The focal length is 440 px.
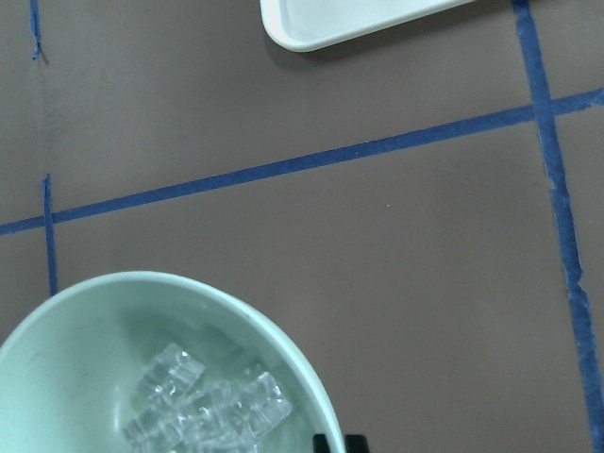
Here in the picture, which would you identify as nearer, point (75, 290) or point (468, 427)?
point (75, 290)

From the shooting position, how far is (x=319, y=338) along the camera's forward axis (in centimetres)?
30.2

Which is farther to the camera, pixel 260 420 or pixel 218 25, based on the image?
pixel 218 25

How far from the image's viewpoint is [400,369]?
28.2cm

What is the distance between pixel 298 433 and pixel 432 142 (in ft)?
0.63

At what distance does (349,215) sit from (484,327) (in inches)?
4.33

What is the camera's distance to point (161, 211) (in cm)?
35.4

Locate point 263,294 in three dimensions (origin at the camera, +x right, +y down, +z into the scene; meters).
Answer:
(-0.029, 0.051, 0.319)

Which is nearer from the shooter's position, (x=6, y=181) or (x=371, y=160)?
(x=371, y=160)

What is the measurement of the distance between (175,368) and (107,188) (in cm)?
22.8

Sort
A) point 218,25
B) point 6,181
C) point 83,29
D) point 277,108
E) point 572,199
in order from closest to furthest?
point 572,199
point 277,108
point 218,25
point 83,29
point 6,181

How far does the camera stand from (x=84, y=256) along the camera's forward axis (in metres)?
0.38

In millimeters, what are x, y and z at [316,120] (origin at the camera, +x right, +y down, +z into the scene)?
(10, -75, 310)

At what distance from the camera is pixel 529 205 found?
0.26 meters

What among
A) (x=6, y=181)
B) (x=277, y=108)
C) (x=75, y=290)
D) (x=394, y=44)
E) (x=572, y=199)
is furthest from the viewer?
(x=6, y=181)

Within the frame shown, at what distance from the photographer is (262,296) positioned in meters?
0.32

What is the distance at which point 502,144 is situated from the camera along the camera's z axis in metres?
0.27

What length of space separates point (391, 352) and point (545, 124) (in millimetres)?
169

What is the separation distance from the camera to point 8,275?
412 millimetres

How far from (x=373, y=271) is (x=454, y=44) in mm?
156

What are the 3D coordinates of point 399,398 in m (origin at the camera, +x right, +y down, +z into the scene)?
(0.062, 0.112, 0.282)

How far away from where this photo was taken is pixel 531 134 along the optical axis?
26.2cm
